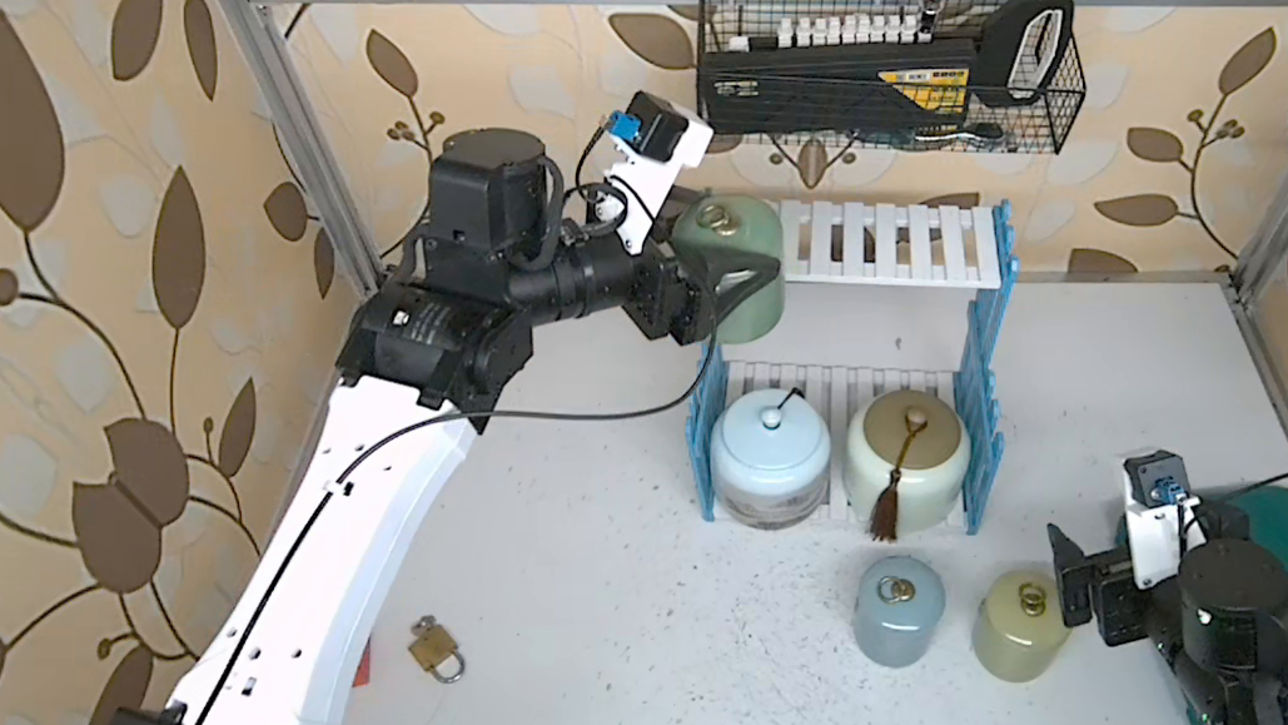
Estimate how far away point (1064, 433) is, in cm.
108.0
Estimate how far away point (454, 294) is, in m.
0.527
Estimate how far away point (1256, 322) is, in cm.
124.4
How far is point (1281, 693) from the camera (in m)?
0.508
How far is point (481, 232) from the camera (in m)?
0.503
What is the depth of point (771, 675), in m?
0.895
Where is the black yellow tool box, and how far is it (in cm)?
(809, 85), 84.3 cm
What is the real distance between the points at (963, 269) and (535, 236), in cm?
45.6
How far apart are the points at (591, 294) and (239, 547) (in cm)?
66.0
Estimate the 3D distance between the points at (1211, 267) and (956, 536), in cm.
58.0
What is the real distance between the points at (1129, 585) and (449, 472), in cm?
45.4
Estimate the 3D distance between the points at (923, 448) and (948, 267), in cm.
18.3
